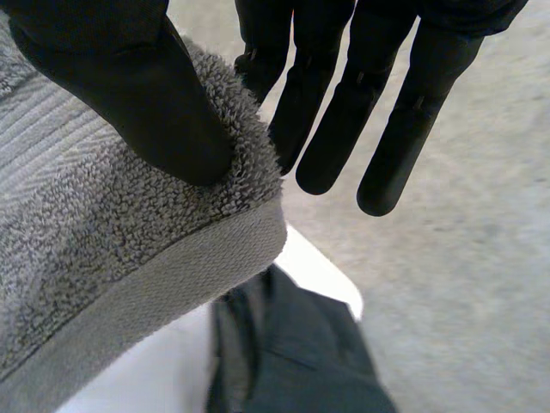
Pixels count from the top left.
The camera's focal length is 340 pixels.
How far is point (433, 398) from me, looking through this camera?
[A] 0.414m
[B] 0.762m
B
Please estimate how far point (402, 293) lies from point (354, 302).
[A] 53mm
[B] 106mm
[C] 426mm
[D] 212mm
B
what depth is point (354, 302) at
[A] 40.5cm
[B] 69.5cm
B
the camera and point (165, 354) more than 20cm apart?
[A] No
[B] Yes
B
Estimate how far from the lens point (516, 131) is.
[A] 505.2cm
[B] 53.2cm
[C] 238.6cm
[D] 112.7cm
B
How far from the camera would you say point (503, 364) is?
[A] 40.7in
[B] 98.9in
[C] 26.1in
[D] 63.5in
C
